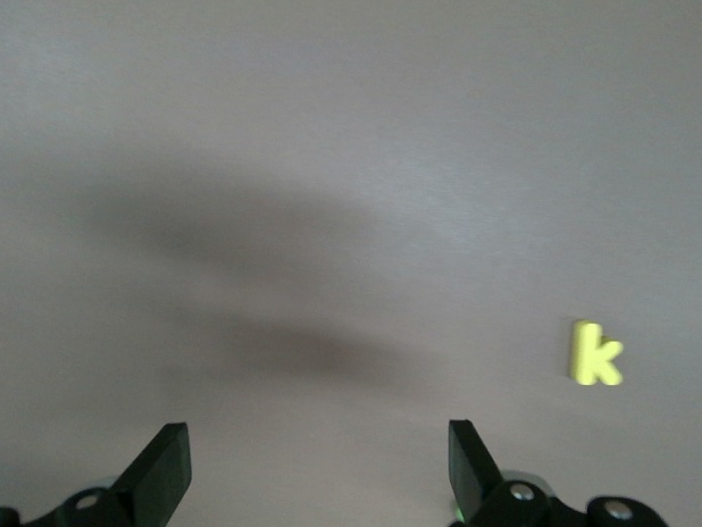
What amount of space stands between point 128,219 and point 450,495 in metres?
0.225

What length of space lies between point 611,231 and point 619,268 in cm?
2.0

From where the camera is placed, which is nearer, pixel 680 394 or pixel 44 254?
pixel 44 254

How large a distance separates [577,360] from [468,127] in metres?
0.134

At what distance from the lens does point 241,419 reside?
0.231m

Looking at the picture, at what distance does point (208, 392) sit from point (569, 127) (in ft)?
0.751

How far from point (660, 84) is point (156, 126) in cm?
25.0

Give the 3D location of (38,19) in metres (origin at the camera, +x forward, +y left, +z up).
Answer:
(0.205, 0.147, 0.114)

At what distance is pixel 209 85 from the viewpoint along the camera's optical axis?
8.31 inches

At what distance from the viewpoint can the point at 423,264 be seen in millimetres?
225

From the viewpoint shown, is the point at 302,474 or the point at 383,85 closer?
the point at 383,85

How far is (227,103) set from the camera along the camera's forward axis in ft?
0.696

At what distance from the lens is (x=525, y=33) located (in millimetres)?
213

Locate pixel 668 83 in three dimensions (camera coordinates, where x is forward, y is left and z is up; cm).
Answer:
(21.9, -15.8, 9.0)

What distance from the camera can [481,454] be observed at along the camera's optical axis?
0.403 feet

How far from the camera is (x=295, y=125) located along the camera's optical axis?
0.215 metres

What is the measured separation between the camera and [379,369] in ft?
0.757

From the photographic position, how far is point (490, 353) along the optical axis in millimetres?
232

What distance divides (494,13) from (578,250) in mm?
125

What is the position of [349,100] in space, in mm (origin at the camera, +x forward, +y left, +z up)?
(214, 1, 79)

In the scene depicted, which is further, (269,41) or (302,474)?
(302,474)
